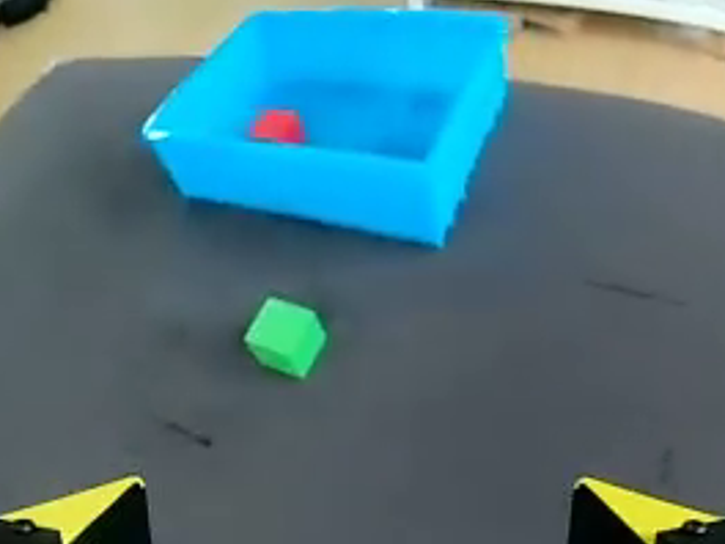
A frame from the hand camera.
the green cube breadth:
4.0 centimetres
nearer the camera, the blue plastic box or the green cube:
the green cube
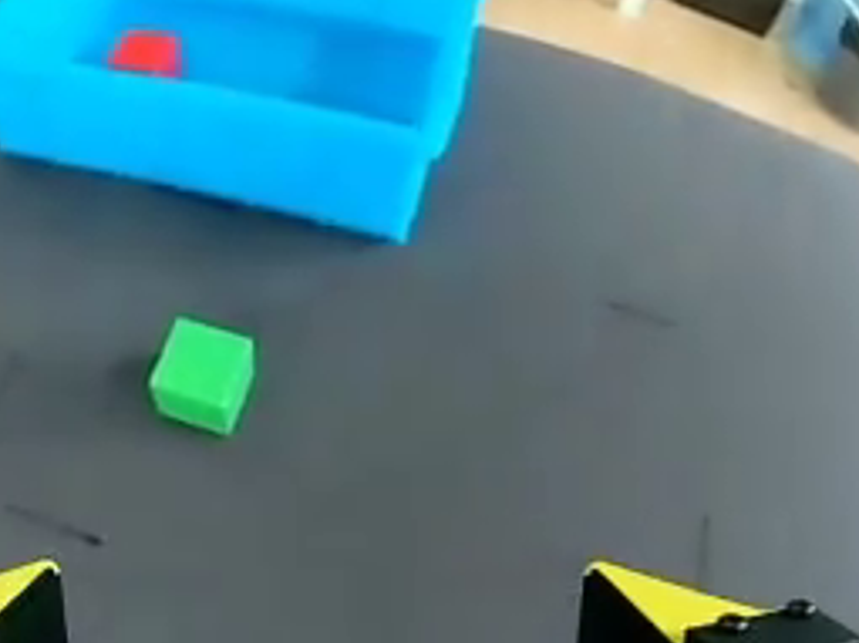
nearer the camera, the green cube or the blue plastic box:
the green cube
